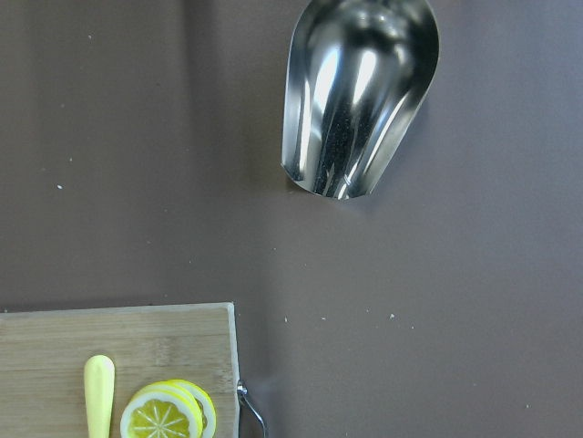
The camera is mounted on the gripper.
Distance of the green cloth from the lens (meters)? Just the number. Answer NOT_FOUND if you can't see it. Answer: NOT_FOUND
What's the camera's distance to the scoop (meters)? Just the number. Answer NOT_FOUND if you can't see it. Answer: 0.291
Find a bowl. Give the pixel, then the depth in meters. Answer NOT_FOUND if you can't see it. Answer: NOT_FOUND
